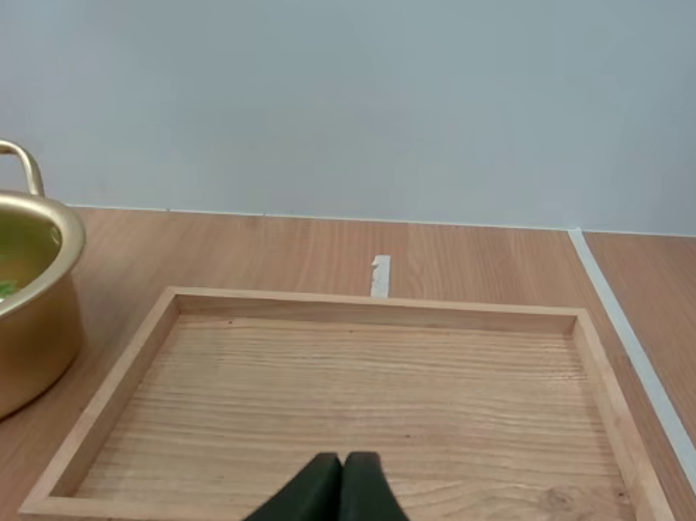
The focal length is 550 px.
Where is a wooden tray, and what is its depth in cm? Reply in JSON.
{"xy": [378, 313], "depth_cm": 33.4}
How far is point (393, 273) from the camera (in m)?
0.405
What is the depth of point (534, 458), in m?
0.264
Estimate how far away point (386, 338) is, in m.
0.329
